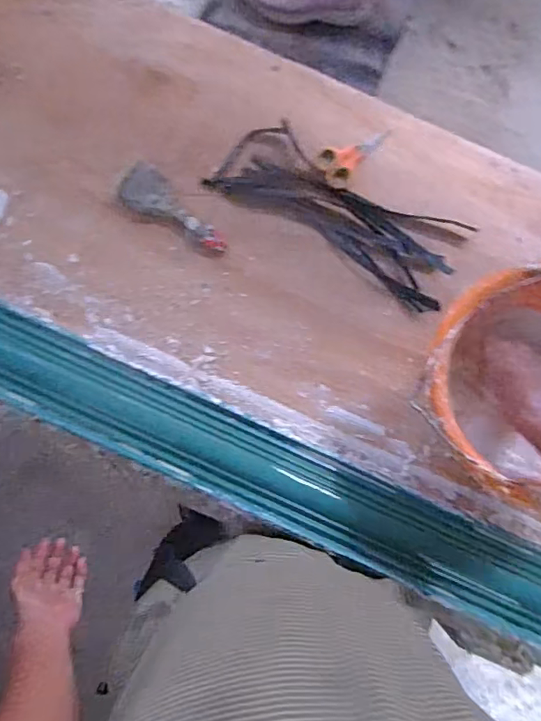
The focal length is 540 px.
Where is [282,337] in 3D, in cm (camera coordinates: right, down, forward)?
(1.5, -3.0, 71.5)

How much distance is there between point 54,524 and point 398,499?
4.295 ft

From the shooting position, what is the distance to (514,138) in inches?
64.62

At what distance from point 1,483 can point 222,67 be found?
53.50 inches

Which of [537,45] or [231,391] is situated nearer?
[231,391]

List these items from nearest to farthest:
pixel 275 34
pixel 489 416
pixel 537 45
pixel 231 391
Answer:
pixel 489 416 → pixel 231 391 → pixel 275 34 → pixel 537 45

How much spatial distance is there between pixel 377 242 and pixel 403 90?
4.126ft

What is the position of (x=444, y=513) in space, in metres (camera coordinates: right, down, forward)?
(0.211, 0.187, 0.648)

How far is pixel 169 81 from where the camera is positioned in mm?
734

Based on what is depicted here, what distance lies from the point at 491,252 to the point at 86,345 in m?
0.540

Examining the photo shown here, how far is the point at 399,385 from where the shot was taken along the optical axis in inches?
28.00

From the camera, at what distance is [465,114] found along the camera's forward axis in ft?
5.537

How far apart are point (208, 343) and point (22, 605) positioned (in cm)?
37.8

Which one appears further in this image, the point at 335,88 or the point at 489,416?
the point at 335,88

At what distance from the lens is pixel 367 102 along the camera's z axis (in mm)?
738

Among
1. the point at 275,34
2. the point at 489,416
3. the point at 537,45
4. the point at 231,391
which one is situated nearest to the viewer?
the point at 489,416

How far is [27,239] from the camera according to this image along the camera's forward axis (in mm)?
721

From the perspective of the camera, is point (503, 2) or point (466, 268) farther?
point (503, 2)

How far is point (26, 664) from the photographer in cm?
52.8

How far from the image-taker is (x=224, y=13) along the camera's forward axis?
3.364ft

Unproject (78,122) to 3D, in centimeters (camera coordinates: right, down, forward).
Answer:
(-25.6, -31.6, 71.8)

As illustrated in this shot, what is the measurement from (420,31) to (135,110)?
1296 mm

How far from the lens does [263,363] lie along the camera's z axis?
714 mm
